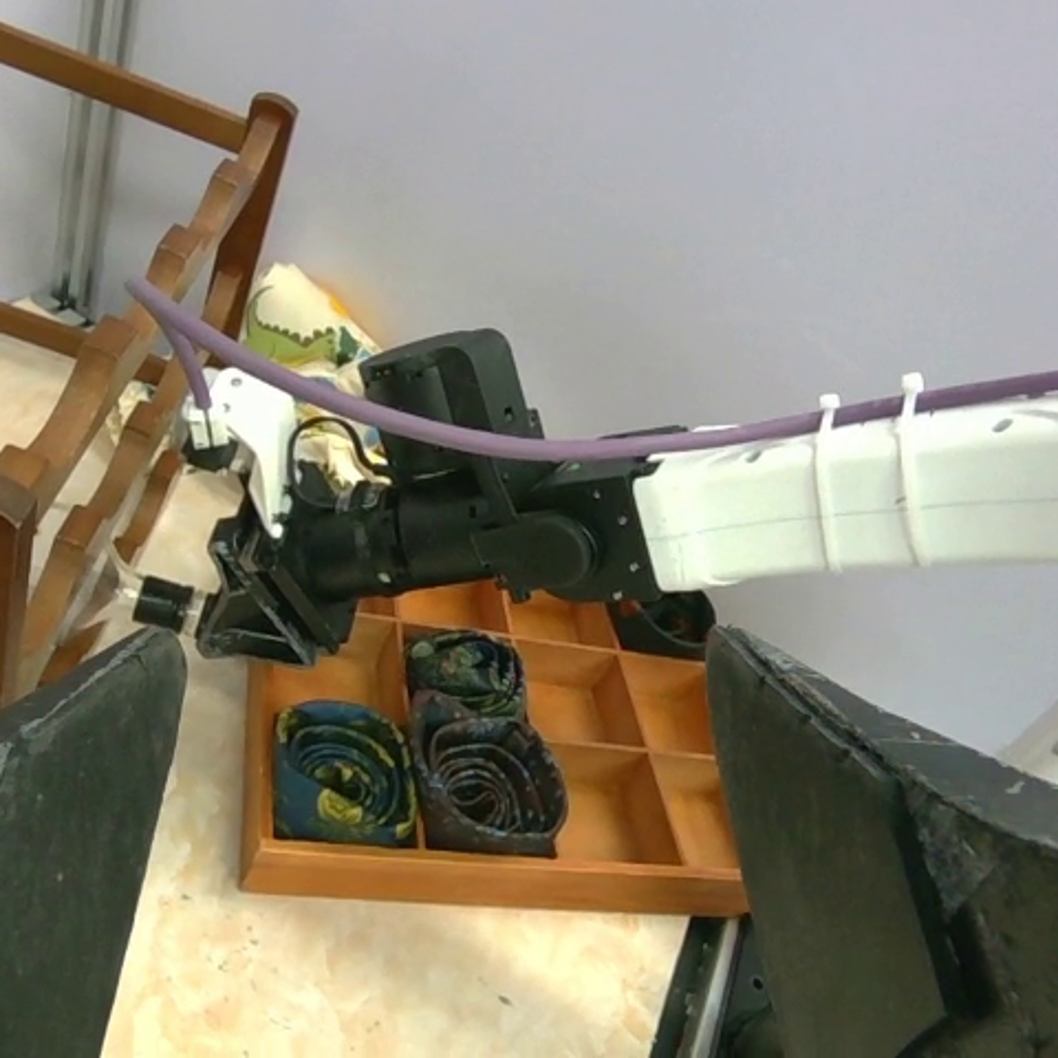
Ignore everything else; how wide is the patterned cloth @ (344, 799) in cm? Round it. about 8 centimeters
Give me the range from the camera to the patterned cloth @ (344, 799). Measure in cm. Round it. about 52 centimeters
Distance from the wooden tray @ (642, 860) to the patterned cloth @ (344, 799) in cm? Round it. about 20 centimeters
